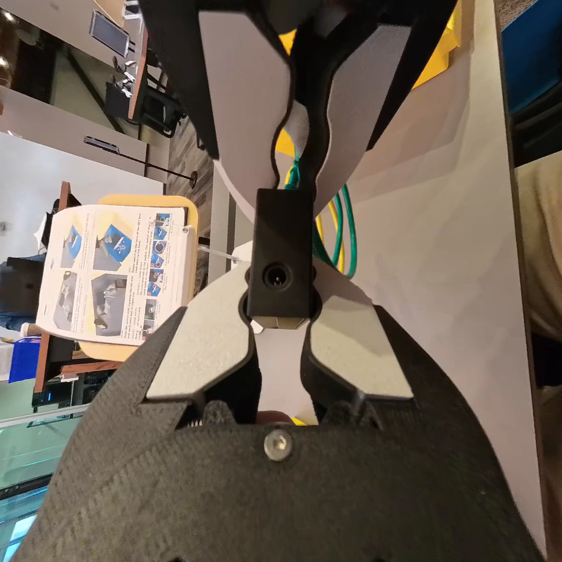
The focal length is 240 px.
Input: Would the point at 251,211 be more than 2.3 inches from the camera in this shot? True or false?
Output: True
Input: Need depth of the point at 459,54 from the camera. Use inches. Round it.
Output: 11 inches
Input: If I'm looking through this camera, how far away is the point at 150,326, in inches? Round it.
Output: 18 inches
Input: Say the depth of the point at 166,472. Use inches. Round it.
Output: 2 inches
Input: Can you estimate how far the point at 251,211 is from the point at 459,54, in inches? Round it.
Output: 14 inches
